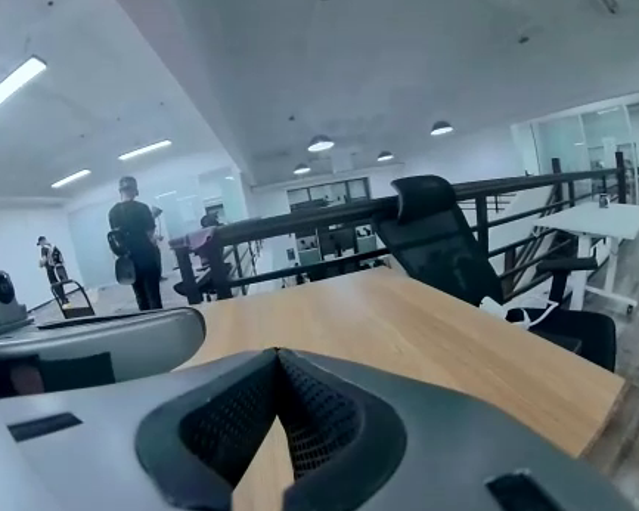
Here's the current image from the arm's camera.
Range to the surface at (x=341, y=46)? Answer: around 253.5 centimetres
Distance of the surface at (x=421, y=235) from the lens? Answer: around 87.1 centimetres
what's the real distance the surface at (x=291, y=45) to the surface at (x=459, y=421) Answer: around 370.4 centimetres
